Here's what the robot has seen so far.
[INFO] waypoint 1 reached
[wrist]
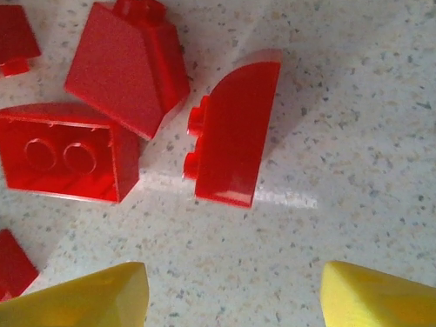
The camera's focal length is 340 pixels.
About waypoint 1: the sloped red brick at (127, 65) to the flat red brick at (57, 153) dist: 2.0 inches
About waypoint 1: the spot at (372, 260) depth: 5.8 inches
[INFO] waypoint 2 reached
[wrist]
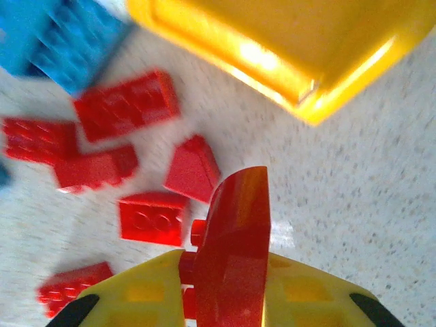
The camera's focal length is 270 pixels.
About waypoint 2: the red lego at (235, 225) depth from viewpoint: 2.7 inches
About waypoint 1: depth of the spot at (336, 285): 3.2 inches
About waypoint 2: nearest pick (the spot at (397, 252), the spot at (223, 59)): the spot at (223, 59)
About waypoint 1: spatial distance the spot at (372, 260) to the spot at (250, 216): 2.2 inches
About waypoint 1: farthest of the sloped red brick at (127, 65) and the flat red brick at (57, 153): the flat red brick
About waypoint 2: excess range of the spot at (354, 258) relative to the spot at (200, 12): 2.6 inches
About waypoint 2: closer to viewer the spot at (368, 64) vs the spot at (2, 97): the spot at (368, 64)
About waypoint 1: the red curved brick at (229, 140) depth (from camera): 4.1 inches
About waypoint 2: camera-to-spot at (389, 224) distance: 7.2 inches
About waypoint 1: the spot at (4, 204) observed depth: 6.7 inches
